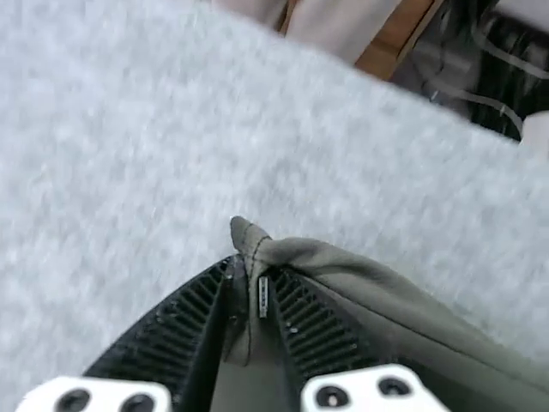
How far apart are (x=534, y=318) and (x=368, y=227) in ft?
0.40

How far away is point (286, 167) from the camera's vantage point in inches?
10.23

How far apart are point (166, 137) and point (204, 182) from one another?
0.131 feet

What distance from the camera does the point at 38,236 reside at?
0.742 ft

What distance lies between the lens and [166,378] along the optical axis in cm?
8.0

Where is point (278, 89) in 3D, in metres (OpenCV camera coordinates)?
(0.010, -0.080, 0.281)

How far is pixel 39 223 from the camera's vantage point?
9.00 inches

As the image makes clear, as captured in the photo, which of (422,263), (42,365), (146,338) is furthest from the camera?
(422,263)

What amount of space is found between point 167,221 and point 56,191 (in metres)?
0.07

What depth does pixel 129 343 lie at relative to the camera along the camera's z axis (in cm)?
9.1

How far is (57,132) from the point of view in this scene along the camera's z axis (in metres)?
0.25

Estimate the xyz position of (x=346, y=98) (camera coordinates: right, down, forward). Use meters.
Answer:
(0.061, -0.076, 0.290)

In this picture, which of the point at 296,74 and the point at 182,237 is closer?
the point at 182,237

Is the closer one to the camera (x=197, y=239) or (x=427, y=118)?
(x=197, y=239)

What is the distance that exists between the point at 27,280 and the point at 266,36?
231mm

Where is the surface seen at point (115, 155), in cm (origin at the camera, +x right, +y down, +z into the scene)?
(-9.4, -2.8, 24.7)

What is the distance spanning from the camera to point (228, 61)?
28.3cm

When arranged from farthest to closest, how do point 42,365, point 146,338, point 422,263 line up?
point 422,263 → point 42,365 → point 146,338

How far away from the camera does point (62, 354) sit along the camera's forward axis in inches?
8.05

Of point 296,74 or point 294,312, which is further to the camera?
point 296,74

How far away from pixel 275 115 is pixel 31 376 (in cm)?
20.9

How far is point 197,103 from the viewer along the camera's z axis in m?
0.27

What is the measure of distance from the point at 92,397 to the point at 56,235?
181mm
